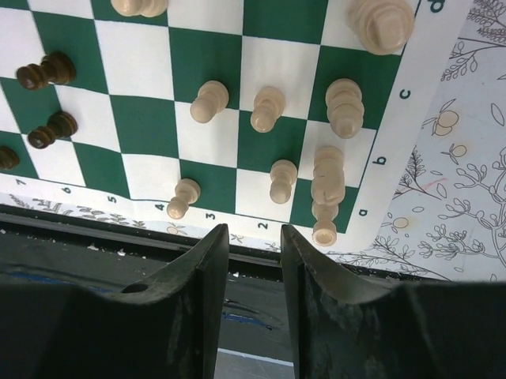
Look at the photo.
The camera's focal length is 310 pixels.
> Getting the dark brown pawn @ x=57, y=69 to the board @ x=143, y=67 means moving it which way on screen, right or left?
right
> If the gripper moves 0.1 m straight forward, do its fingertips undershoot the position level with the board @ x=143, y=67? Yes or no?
no
